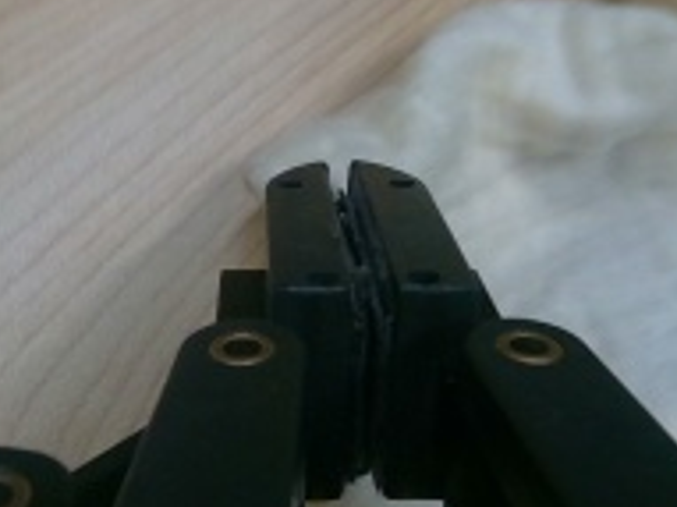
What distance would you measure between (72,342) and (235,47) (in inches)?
2.38

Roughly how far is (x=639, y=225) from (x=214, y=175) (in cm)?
7.8

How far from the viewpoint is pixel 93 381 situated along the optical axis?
11.6 centimetres

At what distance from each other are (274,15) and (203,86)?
0.02 metres

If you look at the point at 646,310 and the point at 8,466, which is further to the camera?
the point at 646,310

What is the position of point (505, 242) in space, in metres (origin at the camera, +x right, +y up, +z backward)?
(0.029, 0.002, -0.137)

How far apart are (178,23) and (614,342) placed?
0.314 ft

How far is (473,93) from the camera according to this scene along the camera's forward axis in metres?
0.14

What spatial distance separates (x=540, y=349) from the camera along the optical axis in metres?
0.07

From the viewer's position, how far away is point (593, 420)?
6.2cm

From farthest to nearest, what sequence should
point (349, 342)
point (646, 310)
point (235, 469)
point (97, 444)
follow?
point (646, 310)
point (97, 444)
point (349, 342)
point (235, 469)

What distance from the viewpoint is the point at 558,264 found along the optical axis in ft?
0.45

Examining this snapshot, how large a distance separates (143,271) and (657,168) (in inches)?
3.83

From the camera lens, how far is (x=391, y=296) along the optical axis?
3.14 inches

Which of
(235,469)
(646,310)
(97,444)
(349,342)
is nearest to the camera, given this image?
(235,469)

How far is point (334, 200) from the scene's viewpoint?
0.10 meters

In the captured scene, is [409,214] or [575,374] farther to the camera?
[409,214]

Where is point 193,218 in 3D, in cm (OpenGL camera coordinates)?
(-2.4, 0.6, -12.7)

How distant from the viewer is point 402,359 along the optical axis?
77 mm

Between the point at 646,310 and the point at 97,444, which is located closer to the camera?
the point at 97,444

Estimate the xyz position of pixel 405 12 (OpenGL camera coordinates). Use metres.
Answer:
(0.013, 0.047, -0.150)

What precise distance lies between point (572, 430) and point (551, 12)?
0.11 m

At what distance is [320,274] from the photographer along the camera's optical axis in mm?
78
